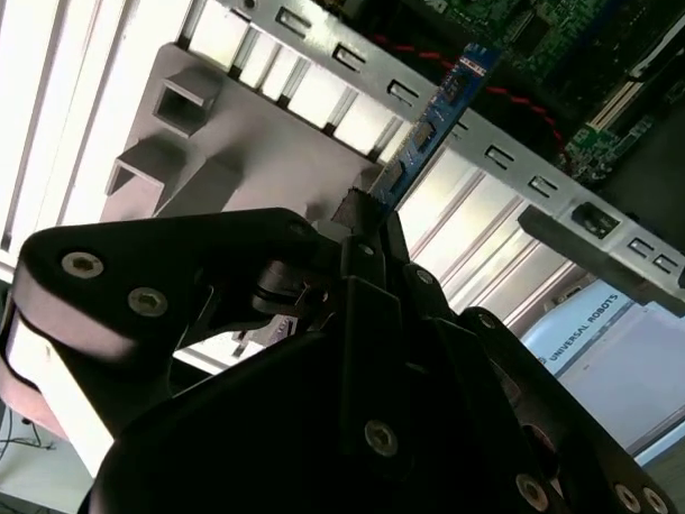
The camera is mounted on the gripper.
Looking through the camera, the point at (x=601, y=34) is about 0.265 metres away.
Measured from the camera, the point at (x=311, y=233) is 0.120 metres away.
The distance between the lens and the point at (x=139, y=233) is 0.088 metres.
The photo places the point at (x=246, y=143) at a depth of 0.337 metres.
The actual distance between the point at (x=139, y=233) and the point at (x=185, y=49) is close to 0.273 metres.
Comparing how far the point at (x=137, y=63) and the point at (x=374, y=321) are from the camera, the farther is the point at (x=137, y=63).
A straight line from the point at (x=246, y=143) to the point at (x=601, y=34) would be 0.244 metres long.
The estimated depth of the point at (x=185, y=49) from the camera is 0.310 metres.
